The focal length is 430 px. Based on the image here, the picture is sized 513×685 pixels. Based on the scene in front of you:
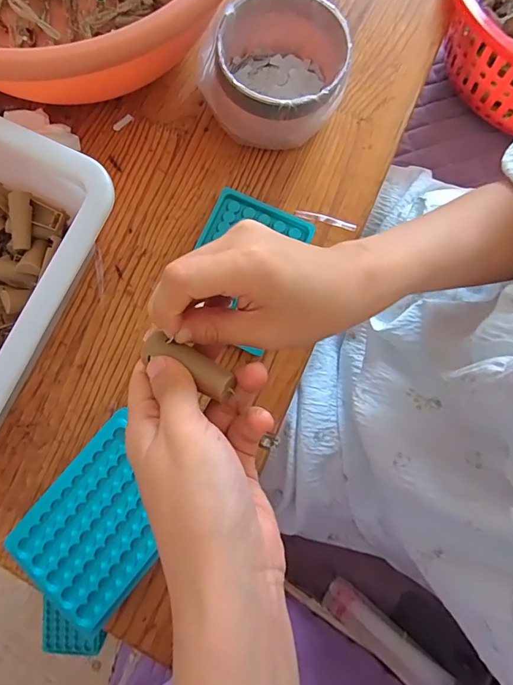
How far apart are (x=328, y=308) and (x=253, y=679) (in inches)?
5.66

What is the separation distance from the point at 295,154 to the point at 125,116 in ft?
0.585

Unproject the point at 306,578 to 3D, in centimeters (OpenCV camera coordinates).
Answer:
(4.1, 22.6, 51.1)

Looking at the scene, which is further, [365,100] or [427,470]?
[365,100]

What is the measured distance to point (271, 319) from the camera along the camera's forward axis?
0.726 feet

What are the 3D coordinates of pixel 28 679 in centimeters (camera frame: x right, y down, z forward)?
(-42.1, 58.5, 85.8)

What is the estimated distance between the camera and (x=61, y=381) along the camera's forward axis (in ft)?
1.256

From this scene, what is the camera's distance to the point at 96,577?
0.345 m

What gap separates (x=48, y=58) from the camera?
0.825ft

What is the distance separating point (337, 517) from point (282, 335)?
0.990ft

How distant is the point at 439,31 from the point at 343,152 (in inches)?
7.06

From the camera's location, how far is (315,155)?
42.2 centimetres

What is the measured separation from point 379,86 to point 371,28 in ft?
0.222

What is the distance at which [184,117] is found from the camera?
15.91 inches

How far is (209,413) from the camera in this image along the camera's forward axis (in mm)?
234

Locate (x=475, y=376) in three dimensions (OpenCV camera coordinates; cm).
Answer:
(11.7, 1.3, 27.3)

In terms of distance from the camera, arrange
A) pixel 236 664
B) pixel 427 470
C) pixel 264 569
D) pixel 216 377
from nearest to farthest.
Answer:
1. pixel 236 664
2. pixel 264 569
3. pixel 216 377
4. pixel 427 470

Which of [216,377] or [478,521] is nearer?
[216,377]

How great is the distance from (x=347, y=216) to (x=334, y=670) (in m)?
0.376

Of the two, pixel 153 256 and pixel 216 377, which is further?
pixel 153 256

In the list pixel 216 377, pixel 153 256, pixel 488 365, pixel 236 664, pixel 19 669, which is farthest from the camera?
pixel 19 669

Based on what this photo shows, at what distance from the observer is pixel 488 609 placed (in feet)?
0.864

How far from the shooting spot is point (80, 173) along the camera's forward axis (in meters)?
0.271
